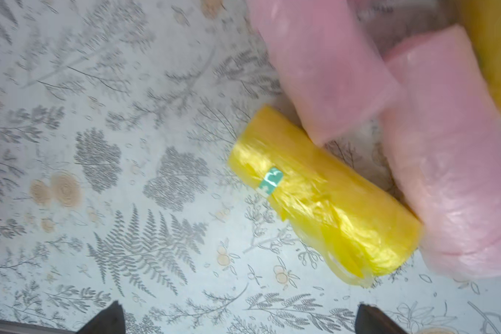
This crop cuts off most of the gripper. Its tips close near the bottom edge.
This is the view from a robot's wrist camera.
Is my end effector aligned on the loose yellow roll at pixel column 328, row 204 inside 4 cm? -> nope
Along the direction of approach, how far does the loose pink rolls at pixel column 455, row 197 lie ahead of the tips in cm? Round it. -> 6 cm
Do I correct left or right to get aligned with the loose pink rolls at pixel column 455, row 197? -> right
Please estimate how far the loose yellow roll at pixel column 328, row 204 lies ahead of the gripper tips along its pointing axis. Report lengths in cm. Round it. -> 8 cm
